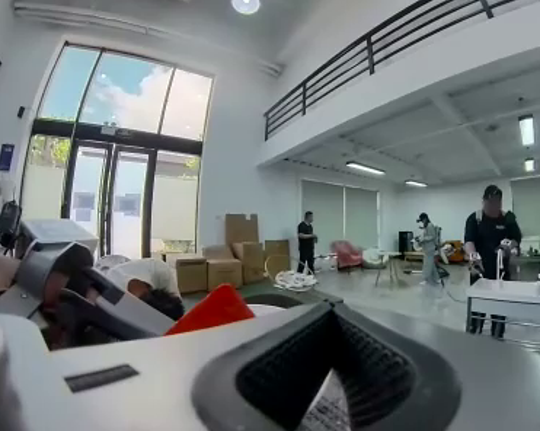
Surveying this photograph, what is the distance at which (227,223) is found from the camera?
4.177 meters

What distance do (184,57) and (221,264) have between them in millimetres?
4112

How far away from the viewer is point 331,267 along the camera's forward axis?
17.155ft

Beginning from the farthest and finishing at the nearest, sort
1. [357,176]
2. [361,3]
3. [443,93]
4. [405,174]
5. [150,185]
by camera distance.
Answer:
[357,176] > [405,174] > [150,185] > [361,3] > [443,93]

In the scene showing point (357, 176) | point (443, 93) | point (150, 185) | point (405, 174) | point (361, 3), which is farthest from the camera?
point (357, 176)

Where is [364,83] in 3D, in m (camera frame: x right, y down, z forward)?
(0.982, -1.479, 2.025)

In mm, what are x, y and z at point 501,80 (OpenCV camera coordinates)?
(2254, -1386, 1172)

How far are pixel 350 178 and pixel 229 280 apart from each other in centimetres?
419.8

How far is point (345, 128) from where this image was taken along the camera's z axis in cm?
248.7

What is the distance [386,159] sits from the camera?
404.9 cm

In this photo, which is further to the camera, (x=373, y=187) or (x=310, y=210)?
(x=373, y=187)

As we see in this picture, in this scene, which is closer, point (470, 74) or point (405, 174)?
point (470, 74)

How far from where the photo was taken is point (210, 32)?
12.387 feet

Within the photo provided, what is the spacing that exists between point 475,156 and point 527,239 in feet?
8.924

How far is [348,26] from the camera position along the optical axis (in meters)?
2.499

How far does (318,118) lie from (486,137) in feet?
9.405

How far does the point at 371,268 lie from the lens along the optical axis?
5.246m

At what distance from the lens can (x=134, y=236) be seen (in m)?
3.973

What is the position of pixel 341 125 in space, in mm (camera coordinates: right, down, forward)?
(829, -1096, 2435)

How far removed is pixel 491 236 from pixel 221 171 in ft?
14.297

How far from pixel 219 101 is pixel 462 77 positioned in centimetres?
430.5

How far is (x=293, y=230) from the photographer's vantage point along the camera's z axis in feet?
16.550

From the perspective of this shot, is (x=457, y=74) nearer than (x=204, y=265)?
Yes
